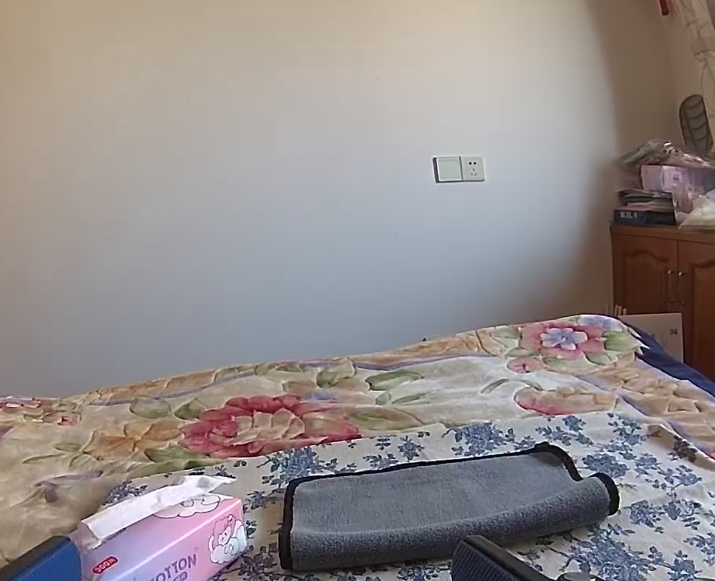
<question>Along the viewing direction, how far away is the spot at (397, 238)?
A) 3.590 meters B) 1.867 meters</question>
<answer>B) 1.867 meters</answer>
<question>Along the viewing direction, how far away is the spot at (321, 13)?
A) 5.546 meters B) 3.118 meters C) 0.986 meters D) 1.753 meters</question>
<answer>D) 1.753 meters</answer>
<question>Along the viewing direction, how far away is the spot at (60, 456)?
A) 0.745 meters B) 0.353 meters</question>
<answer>A) 0.745 meters</answer>
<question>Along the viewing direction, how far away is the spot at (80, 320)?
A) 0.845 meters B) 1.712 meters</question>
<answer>B) 1.712 meters</answer>
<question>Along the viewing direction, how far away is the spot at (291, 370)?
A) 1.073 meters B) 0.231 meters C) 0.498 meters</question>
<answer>A) 1.073 meters</answer>
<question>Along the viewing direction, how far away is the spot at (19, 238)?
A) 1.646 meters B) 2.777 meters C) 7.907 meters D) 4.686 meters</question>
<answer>A) 1.646 meters</answer>
